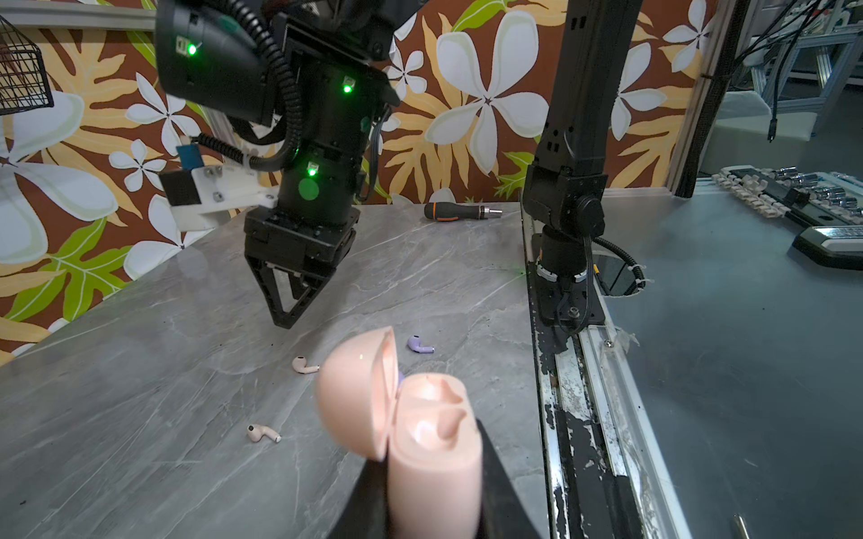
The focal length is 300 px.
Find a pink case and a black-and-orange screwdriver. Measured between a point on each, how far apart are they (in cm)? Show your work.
Pink case: pixel (375, 431), depth ≈ 6.5 cm
Black-and-orange screwdriver: pixel (438, 210), depth ≈ 60.3 cm
Offset in the image plane ≈ 14.1 cm
Depth offset = 60.3 − 6.5 = 53.8 cm
Straight-line distance = √(offset in the image plane² + depth offset²) = √(14.1² + 53.8²) = 55.6 cm
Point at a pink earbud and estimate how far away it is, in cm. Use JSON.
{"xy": [259, 431], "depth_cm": 29.0}
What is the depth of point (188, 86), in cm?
16.5
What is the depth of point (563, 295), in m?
0.384
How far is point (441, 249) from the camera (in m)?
0.536
